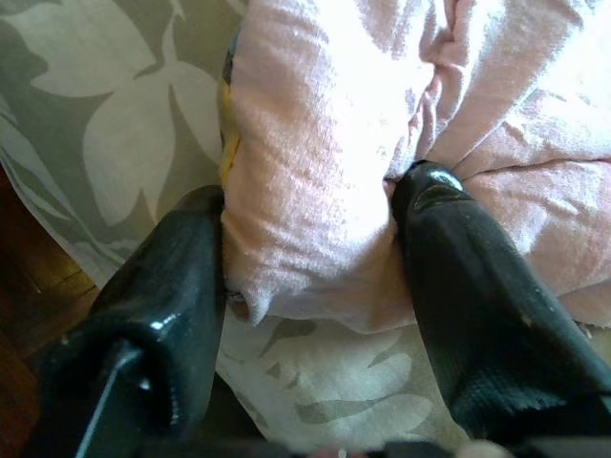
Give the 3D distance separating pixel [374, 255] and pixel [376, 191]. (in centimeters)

1.3 centimeters

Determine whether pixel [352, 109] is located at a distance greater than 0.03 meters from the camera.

Yes

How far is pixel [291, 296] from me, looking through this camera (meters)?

0.077 meters

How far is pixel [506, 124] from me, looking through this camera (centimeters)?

9.3 centimeters

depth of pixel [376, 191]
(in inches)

3.1 inches

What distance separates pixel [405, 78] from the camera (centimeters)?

8.2 centimeters

